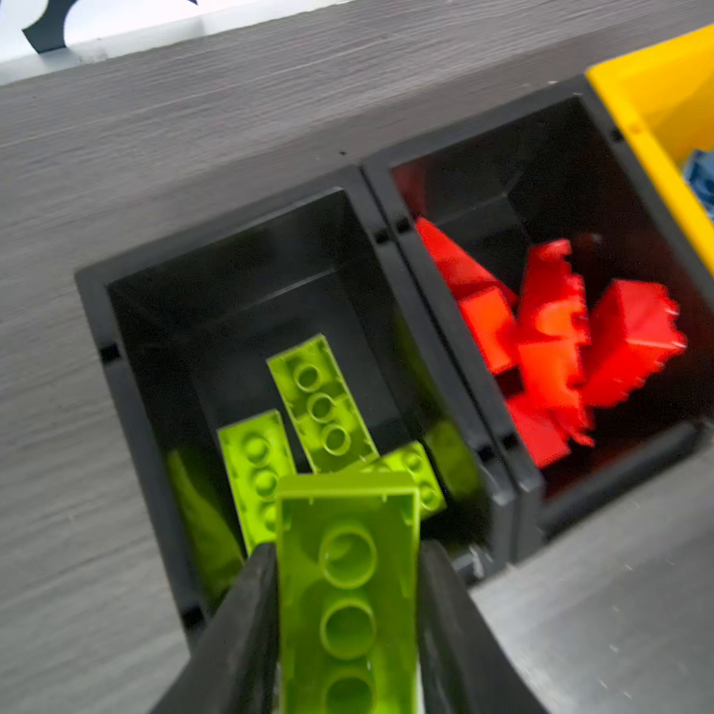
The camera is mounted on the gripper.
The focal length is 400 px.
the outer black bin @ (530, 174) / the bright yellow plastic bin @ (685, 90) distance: 8.7 centimetres.
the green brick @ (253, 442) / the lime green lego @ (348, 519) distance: 12.7 centimetres.
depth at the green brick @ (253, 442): 19.9 centimetres.
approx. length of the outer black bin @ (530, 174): 16.9 centimetres.
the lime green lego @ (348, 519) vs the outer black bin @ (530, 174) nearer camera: The lime green lego.
